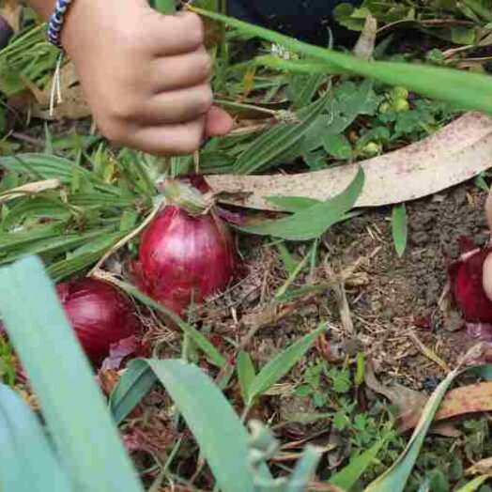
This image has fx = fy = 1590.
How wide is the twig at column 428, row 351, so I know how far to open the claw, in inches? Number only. 0.2
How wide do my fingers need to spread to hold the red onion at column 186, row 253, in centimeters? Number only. 5.2
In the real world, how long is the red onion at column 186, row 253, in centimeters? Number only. 7.5
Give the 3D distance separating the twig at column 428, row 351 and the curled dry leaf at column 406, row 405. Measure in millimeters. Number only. 41
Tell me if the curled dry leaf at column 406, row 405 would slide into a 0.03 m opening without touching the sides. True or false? true
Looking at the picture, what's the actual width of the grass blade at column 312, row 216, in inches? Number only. 0.7
